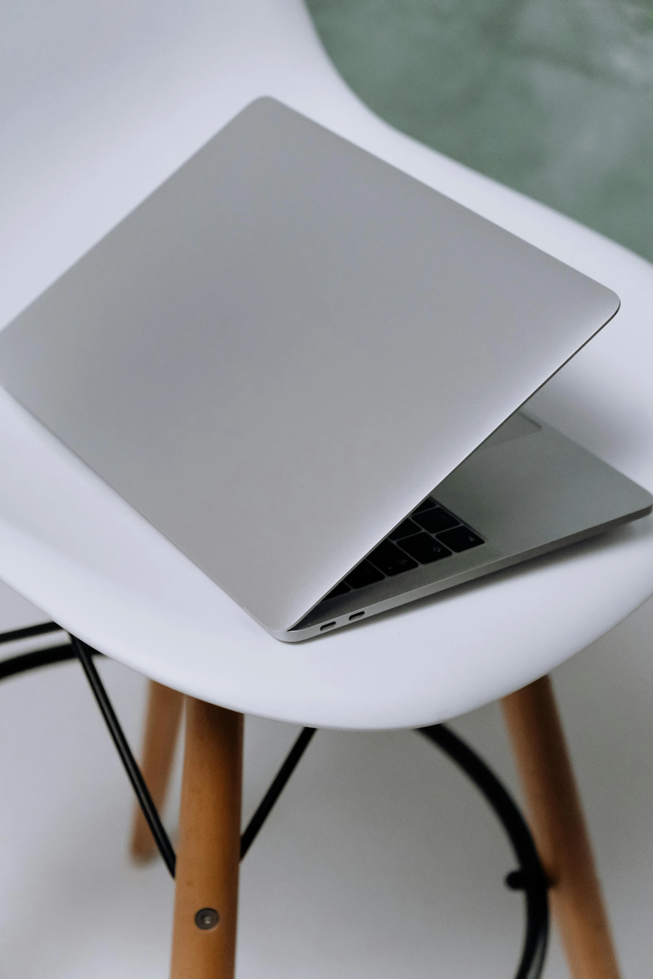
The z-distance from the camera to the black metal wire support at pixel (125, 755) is 0.945 m.
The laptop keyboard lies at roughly 0.751 m from the camera.
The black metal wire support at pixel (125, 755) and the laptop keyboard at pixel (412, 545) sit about 0.289 m from each other.
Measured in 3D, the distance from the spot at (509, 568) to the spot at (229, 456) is 0.147 m.
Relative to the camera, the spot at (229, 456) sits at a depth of 0.745 m.
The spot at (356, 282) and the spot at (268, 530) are 0.136 m apart.
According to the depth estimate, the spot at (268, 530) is 0.723 m from the camera.
